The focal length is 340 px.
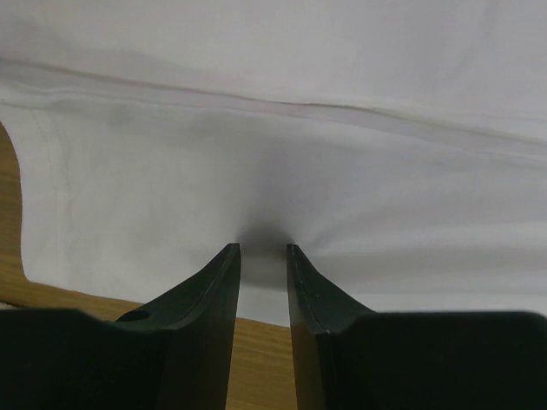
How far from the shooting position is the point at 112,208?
0.158 metres

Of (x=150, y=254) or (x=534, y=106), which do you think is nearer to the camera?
(x=534, y=106)

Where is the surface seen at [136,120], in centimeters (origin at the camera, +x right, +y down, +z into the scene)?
(-5.6, -3.5, 13.9)

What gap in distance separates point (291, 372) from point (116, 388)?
165 mm

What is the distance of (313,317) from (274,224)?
0.262 ft

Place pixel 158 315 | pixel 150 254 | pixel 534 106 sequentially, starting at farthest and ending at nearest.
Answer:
pixel 150 254
pixel 534 106
pixel 158 315

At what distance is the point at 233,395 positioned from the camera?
8.09 inches

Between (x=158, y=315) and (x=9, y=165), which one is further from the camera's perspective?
(x=9, y=165)

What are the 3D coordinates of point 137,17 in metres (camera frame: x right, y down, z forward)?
(-0.049, -0.067, 0.122)

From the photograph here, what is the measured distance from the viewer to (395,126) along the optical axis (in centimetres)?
12.6

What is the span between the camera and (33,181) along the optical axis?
159 millimetres

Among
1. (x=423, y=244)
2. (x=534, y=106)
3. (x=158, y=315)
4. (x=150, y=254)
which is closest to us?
(x=158, y=315)

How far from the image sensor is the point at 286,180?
14.0 centimetres

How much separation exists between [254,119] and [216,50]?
0.091 ft

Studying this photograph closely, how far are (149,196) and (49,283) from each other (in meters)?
0.089

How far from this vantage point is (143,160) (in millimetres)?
146

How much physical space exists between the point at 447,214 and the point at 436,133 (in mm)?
35

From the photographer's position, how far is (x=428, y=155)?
129mm

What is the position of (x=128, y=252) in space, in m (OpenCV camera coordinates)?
(-0.072, 0.024, 0.168)

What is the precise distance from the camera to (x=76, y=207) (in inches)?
6.35

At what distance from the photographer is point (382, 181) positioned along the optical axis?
134mm

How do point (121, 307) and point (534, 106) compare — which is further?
point (121, 307)

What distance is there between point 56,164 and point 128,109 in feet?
0.153
